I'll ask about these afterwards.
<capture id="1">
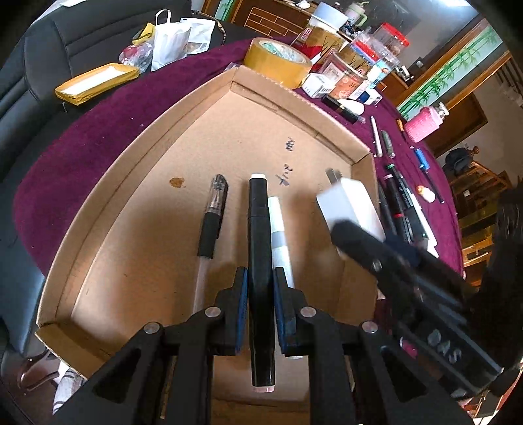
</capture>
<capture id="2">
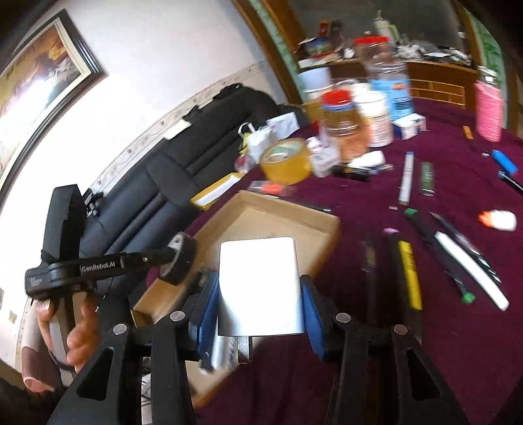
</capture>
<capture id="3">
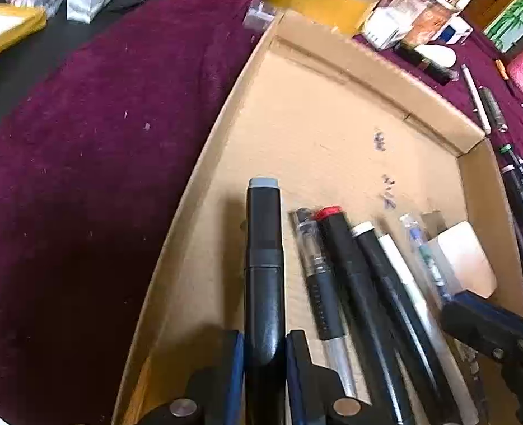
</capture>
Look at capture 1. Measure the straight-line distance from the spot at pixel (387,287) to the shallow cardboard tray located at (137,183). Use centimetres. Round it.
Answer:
~18 cm
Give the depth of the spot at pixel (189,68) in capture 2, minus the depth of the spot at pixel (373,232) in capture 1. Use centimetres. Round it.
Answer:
97 cm
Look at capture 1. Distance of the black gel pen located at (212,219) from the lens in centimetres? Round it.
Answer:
~14 cm
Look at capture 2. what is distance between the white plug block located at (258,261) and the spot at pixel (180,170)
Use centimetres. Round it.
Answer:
~114 cm
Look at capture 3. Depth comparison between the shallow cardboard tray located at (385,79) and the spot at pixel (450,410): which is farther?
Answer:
The shallow cardboard tray located at (385,79)
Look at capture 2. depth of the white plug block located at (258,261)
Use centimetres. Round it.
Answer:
~11 cm
